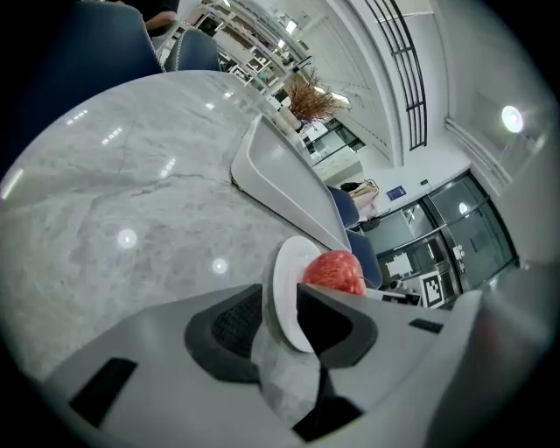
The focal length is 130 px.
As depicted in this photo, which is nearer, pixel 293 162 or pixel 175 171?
pixel 175 171

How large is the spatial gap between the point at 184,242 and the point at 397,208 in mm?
4023

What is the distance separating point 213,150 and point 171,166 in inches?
2.37

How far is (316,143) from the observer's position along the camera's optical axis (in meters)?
4.550

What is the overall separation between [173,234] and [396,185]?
409.1cm

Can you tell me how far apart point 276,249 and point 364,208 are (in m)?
3.582

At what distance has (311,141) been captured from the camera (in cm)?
452.1

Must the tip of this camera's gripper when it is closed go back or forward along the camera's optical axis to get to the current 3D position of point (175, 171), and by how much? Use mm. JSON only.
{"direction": "back", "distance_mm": 22}

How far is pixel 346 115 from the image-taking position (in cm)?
360.6

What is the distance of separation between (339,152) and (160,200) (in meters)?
4.586

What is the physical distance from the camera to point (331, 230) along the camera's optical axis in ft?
1.132

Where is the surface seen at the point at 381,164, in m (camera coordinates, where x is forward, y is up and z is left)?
(3.025, 1.657, -2.894)

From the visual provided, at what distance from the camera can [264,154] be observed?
21.7cm

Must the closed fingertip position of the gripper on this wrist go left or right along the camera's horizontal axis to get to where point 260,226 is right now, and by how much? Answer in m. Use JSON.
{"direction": "left", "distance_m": 0.028}

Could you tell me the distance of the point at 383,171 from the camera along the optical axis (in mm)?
2933

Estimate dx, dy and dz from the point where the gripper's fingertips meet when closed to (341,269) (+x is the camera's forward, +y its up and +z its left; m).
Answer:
(0.019, 0.005, -0.059)

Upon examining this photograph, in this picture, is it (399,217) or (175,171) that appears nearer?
(175,171)

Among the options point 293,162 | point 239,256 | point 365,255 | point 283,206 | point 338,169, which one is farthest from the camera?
point 338,169

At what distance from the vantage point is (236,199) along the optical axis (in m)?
0.134

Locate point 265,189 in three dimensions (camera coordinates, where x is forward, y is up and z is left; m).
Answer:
(0.148, 0.039, 0.015)

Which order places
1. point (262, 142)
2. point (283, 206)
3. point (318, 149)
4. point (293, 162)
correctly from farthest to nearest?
point (318, 149)
point (293, 162)
point (262, 142)
point (283, 206)

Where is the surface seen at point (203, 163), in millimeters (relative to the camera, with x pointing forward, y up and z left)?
(115, 60, 75)

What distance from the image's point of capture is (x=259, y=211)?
6.09 inches

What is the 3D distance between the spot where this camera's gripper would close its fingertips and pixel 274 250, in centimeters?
4.5

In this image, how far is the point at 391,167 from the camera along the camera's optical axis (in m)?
2.792

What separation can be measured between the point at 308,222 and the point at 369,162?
4456 millimetres

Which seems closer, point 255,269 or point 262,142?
point 255,269
